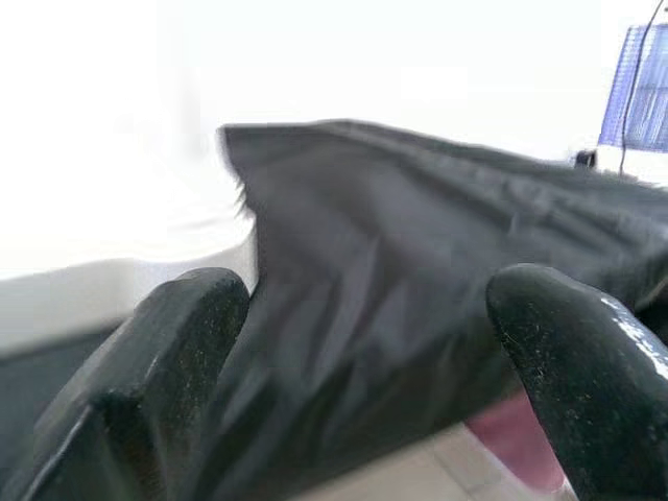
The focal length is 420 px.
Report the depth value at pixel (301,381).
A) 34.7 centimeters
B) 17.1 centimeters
B)
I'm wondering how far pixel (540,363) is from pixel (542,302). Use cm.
1.2 centimeters
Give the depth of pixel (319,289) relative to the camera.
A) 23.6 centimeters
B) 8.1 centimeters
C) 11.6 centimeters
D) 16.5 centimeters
A)
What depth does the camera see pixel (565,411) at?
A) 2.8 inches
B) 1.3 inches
A)
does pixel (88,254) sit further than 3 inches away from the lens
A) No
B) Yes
B)
